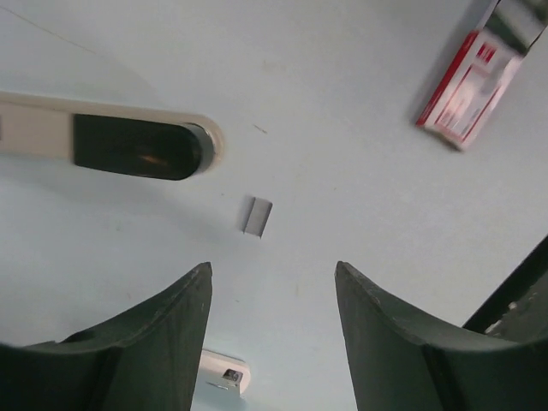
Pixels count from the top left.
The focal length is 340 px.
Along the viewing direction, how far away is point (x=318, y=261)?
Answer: 25.5 cm
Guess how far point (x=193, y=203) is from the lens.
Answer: 22.8 cm
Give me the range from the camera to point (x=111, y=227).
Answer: 22.6 cm
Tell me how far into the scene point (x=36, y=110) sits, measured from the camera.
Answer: 15.8 cm
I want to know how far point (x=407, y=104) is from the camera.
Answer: 22.6 cm
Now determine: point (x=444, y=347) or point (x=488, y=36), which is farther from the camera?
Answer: Point (x=488, y=36)
